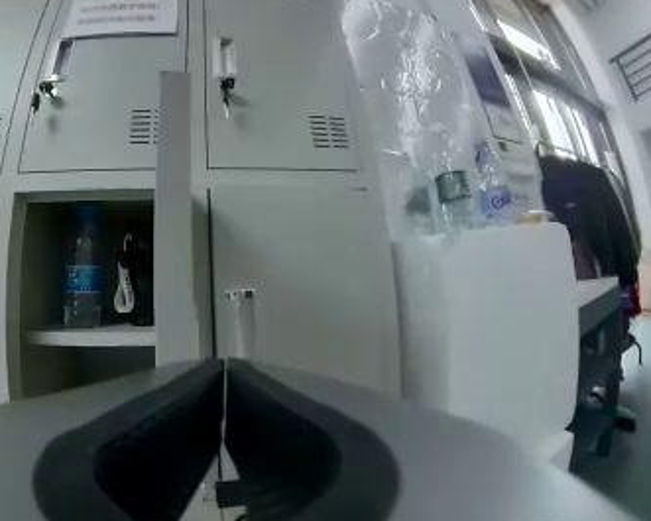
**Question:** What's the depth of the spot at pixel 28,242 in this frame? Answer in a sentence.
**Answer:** I'd say 29.3 centimetres.

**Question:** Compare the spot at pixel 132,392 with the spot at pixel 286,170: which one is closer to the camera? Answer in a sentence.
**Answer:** The nearer one is the spot at pixel 132,392.

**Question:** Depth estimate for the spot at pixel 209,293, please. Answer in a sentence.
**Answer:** It's roughly 37.5 centimetres from the lens.

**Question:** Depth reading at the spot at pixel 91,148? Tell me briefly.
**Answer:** 31.2 centimetres or so.

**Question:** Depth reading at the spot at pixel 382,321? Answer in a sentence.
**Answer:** Its depth is about 48.6 centimetres.

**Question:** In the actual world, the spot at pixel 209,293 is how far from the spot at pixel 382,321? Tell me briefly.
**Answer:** About 26.9 centimetres.

